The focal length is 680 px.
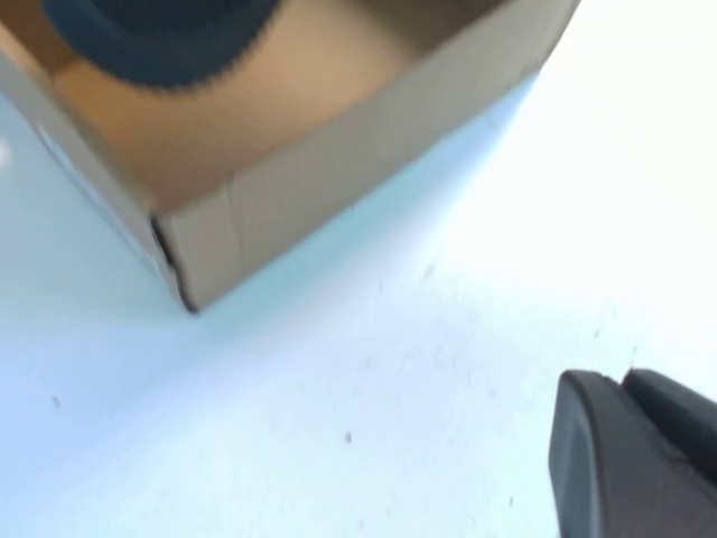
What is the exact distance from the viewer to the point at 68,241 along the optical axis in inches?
17.00

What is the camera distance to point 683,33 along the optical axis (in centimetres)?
52.8

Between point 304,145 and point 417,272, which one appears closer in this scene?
point 304,145

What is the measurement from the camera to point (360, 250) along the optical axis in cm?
44.3

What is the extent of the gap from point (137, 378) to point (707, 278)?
365 millimetres

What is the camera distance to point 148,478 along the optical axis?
1.244ft

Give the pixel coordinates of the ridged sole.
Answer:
[169,46]

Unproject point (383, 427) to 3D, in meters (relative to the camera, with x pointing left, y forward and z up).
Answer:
(-0.017, 0.398, -0.084)

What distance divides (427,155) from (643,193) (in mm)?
150

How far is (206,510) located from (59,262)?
179mm

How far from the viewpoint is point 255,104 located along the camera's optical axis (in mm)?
468

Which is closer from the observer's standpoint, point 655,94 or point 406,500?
point 406,500

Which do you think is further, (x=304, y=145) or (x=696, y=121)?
(x=696, y=121)

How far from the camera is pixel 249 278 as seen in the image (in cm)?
42.7

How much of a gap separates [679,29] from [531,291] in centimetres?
26.0

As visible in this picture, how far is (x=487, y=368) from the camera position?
416 millimetres

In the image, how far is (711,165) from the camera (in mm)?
482

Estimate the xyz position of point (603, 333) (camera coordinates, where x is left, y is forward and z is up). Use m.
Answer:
(-0.156, 0.429, -0.031)
